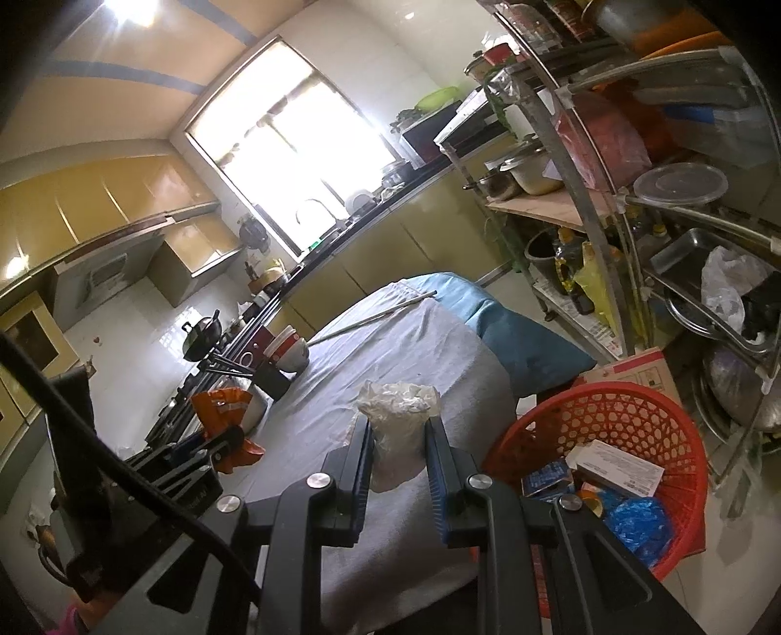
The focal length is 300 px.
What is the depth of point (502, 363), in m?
0.36
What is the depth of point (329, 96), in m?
1.65
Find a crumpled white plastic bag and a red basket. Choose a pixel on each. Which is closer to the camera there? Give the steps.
Crumpled white plastic bag: pixel (397, 414), depth ≈ 11.7 cm
Red basket: pixel (609, 405), depth ≈ 26.8 cm
Depths: 11.7 < 26.8
Closer: crumpled white plastic bag
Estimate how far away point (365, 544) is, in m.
0.26
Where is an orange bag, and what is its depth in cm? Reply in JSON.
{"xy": [225, 405], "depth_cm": 20.9}
